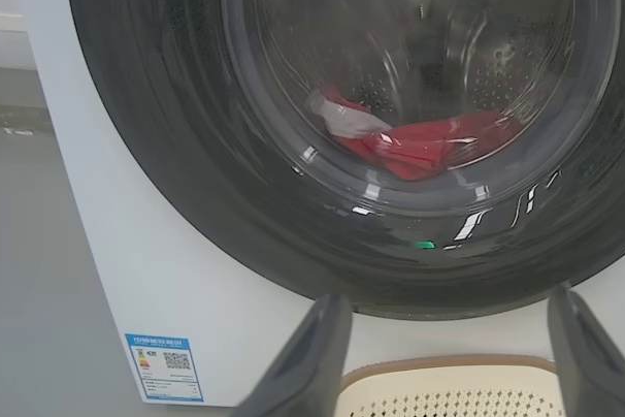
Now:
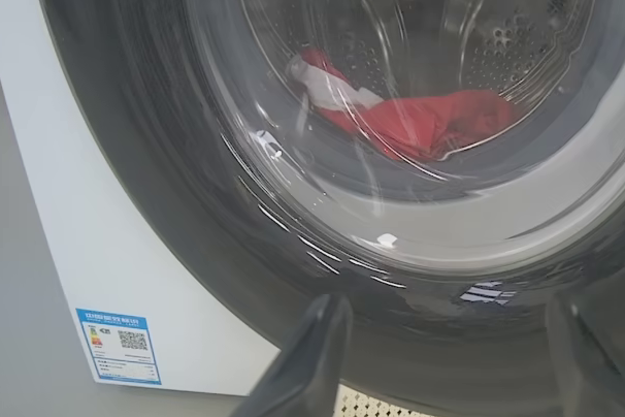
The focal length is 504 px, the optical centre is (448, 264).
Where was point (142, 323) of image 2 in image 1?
[185, 344]
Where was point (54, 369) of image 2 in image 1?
[105, 392]
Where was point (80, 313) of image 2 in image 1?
[129, 337]
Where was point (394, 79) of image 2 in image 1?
[402, 106]
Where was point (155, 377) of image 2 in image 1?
[197, 394]
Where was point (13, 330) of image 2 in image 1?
[67, 359]
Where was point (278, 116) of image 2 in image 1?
[299, 147]
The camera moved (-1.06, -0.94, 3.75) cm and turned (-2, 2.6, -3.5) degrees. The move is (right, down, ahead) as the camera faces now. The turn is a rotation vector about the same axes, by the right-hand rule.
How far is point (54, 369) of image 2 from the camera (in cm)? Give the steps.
In image 1: (105, 392)
Lens distortion: too large to triangulate
Estimated depth ≈ 59.6 cm
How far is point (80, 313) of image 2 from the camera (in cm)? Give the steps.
In image 1: (129, 337)
Lens distortion: too large to triangulate
Estimated depth ≈ 50.2 cm
